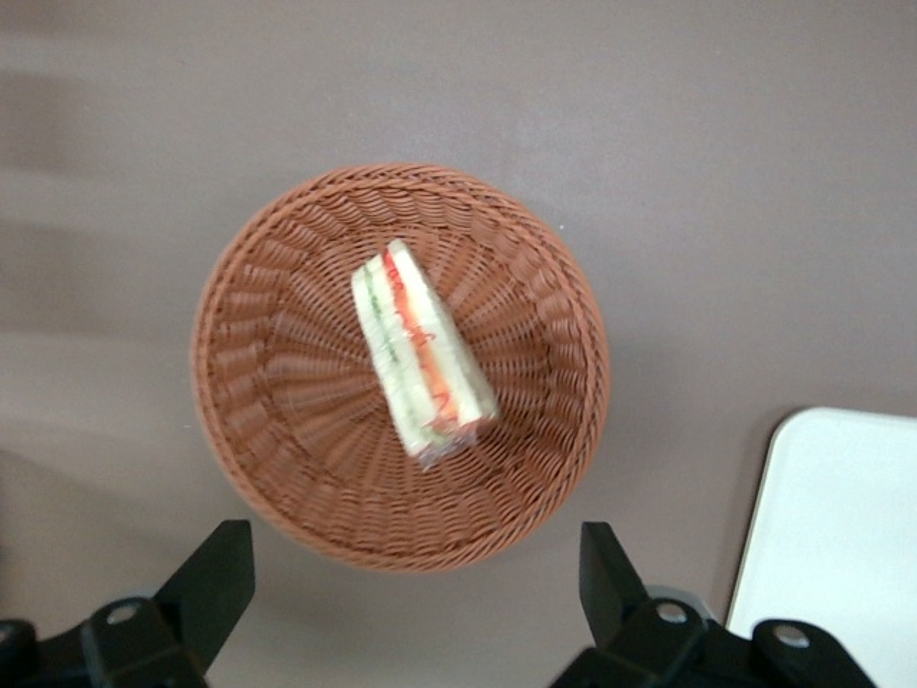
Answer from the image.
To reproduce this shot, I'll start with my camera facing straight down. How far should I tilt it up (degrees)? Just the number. 11
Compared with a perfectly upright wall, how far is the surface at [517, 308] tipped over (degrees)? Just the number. 77
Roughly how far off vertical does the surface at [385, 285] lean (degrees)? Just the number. 44
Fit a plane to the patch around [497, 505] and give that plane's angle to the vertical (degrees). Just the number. 31
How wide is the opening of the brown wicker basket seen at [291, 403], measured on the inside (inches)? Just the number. 10.8
